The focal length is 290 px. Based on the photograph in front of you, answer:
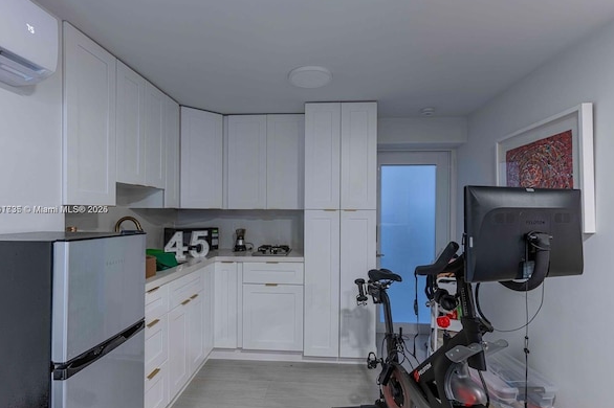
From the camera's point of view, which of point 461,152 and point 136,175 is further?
point 461,152

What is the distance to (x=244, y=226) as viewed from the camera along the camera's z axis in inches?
133

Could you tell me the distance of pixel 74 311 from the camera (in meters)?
1.09

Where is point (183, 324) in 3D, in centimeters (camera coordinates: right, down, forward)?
(-94, 93, 219)

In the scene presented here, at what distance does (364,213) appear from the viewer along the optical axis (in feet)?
8.68

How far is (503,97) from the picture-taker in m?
2.42

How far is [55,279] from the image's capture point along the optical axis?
1059mm

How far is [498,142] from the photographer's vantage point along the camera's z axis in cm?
243

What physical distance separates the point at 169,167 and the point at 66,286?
67.8 inches

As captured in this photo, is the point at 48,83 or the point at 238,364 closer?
the point at 48,83

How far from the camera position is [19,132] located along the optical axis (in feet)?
4.31

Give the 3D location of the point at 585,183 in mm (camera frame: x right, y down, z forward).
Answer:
(1530, -111, 1579)

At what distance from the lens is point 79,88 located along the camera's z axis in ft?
5.27

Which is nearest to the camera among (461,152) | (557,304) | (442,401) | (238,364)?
(442,401)

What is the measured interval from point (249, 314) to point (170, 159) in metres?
1.62

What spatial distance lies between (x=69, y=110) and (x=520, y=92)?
2965 mm

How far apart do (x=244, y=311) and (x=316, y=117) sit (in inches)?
76.9

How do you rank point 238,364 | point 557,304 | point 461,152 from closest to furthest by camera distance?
1. point 557,304
2. point 238,364
3. point 461,152

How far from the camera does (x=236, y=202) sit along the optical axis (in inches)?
121

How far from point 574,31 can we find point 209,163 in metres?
2.88

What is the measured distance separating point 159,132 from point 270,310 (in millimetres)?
1863

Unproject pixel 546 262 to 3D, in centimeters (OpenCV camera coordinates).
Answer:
(91, 22, 109)

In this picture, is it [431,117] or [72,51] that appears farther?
[431,117]
